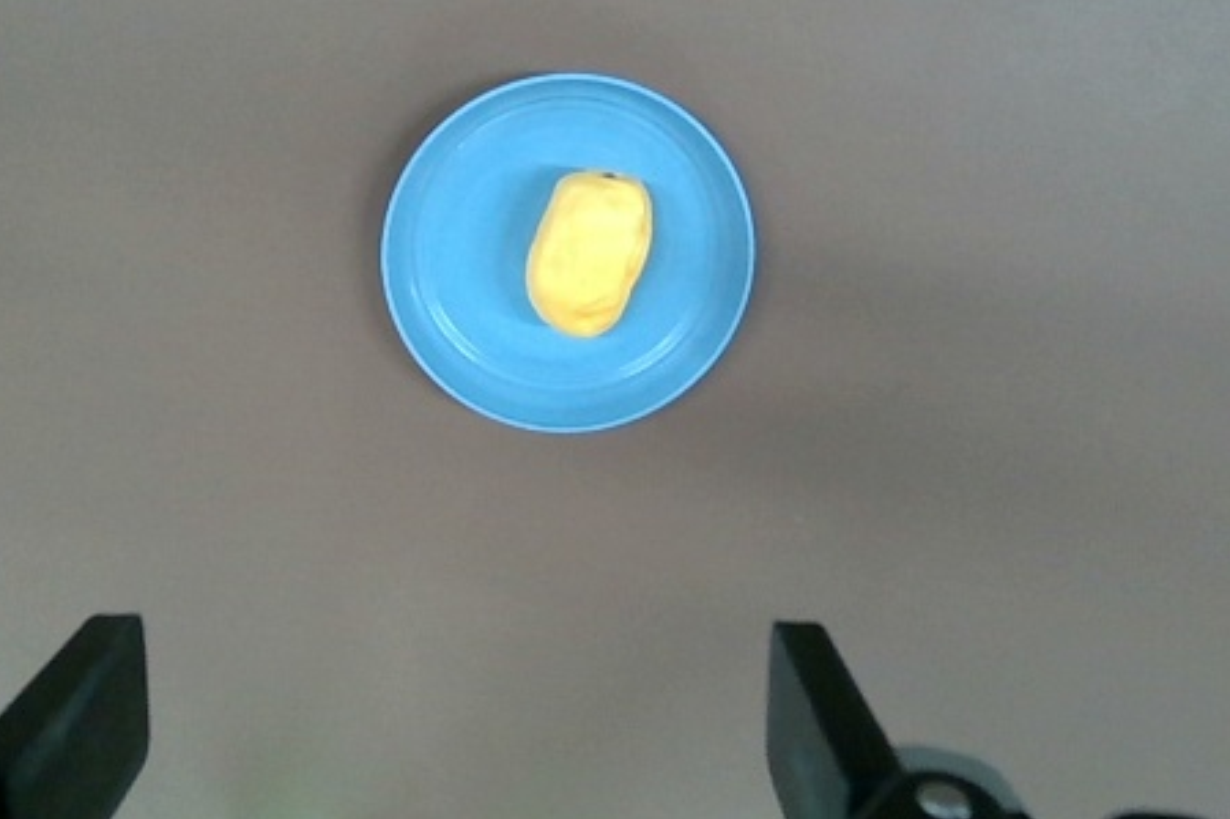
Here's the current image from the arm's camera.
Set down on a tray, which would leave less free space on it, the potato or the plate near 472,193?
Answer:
the plate
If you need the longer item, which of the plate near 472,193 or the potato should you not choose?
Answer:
the potato
